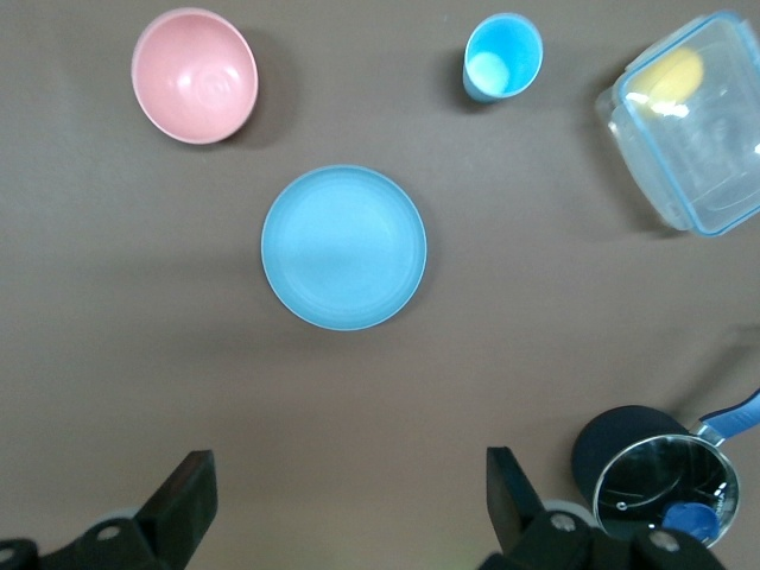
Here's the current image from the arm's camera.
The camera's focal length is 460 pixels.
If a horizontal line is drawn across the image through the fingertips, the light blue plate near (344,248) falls above it.
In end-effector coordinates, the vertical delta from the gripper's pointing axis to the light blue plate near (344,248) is 0.06 meters up.
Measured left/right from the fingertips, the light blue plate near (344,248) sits 0.03 meters left.
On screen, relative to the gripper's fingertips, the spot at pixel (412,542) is lower.
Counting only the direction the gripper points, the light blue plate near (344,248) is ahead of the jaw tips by 0.42 meters.
